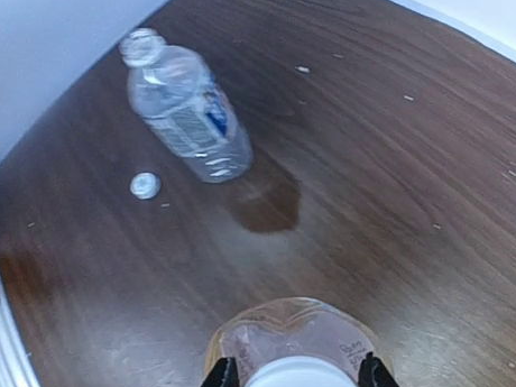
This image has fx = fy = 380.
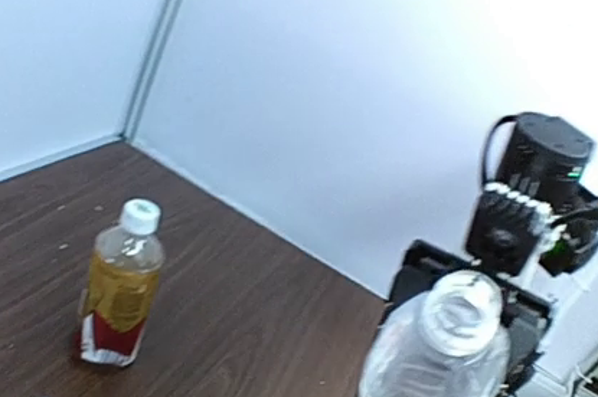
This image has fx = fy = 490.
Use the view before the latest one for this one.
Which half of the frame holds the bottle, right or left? left
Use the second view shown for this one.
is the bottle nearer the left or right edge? right
